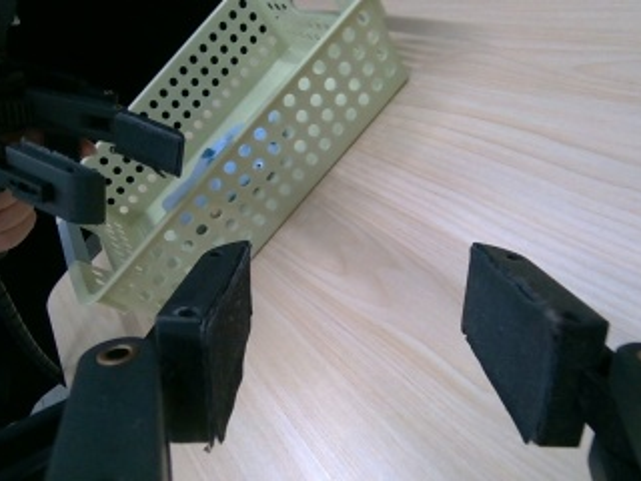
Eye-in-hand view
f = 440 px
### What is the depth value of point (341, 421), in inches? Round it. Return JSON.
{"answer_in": 9}

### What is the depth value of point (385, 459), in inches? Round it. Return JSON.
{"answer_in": 8}

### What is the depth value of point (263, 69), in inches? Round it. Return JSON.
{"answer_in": 19}

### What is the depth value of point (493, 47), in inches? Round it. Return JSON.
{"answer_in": 12}

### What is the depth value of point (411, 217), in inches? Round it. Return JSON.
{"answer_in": 11}

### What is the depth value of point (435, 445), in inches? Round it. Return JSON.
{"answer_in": 8}

